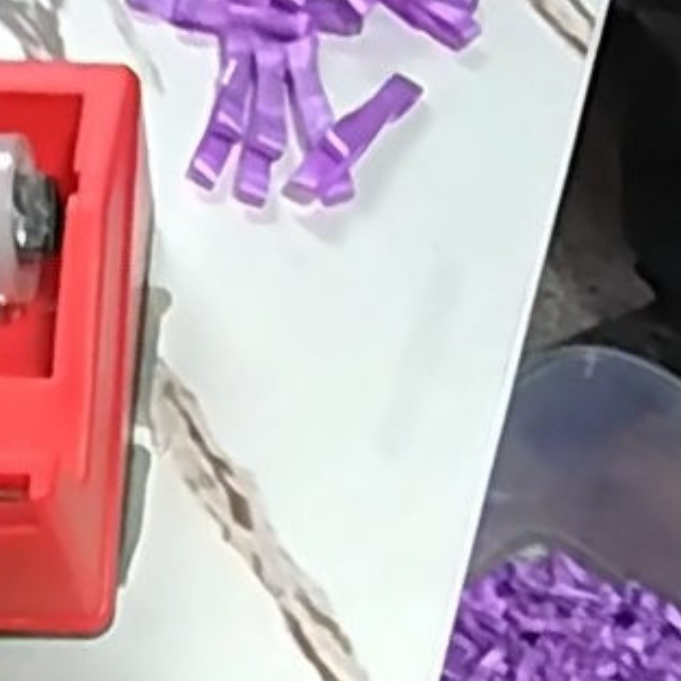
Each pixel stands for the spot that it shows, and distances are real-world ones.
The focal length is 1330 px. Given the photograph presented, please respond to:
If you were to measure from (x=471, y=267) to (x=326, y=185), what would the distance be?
0.179 feet

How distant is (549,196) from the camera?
17.59 inches

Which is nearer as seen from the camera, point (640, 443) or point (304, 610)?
point (304, 610)

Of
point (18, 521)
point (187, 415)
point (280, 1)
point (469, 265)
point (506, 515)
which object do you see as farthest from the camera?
point (506, 515)

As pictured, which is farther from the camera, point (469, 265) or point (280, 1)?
point (280, 1)

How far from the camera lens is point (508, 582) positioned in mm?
1114

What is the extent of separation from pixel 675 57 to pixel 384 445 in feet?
2.047

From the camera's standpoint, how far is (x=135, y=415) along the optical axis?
1.259ft

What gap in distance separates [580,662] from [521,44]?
0.677 metres

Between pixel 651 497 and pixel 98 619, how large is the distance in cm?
92.4

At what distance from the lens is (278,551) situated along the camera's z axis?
1.195 feet

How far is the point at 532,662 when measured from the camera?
1043mm

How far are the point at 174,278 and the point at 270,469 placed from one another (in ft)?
0.239

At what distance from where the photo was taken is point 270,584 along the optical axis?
1.176 ft

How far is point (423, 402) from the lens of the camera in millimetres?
397

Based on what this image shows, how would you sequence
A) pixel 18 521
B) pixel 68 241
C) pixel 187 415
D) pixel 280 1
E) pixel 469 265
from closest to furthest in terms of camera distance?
pixel 18 521
pixel 68 241
pixel 187 415
pixel 469 265
pixel 280 1

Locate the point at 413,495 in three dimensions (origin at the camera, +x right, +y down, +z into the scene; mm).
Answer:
(20, 44, 377)

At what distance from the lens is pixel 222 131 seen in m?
0.450

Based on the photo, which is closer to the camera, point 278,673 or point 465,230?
point 278,673

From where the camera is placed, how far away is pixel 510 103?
1.550 ft

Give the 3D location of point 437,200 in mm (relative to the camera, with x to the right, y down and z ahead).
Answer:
(32, -47, 445)

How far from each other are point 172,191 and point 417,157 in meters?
0.086

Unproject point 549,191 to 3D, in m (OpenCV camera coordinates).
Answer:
(0.070, -0.050, 0.448)
